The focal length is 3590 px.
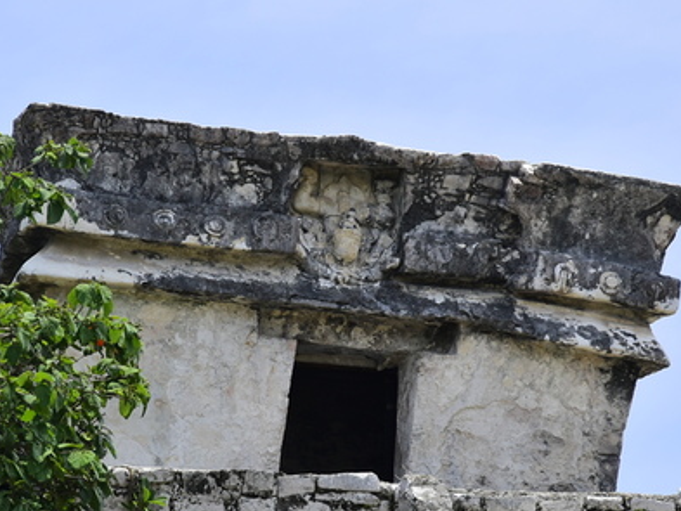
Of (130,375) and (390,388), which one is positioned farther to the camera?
(390,388)

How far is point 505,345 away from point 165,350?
2253 millimetres

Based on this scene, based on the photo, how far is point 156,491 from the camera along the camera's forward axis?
54.2 ft

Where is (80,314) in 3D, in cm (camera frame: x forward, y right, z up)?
(1619, -117, -27)

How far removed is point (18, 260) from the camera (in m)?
21.9

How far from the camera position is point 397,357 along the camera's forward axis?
72.2 ft

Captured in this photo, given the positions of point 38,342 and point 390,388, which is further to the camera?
point 390,388

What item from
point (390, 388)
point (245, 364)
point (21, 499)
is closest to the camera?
point (21, 499)

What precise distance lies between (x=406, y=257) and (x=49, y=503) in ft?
20.7

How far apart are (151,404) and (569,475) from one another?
9.02 feet

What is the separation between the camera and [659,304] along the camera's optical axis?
2227cm

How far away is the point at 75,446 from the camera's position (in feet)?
50.5

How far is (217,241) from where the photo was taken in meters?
20.9

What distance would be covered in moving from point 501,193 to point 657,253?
3.96ft

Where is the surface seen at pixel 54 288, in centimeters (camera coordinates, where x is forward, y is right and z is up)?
(2078, -165, -19)

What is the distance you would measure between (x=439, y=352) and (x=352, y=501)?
501 cm

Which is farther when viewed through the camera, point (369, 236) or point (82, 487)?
point (369, 236)

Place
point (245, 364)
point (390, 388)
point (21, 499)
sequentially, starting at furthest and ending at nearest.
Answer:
point (390, 388)
point (245, 364)
point (21, 499)

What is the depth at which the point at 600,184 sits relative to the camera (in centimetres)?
2223

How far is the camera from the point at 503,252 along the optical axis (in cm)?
2197

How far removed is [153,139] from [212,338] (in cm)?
123

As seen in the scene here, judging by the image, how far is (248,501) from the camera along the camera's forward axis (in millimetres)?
16578

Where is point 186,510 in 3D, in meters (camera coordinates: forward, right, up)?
(16.45, -0.71, -1.17)
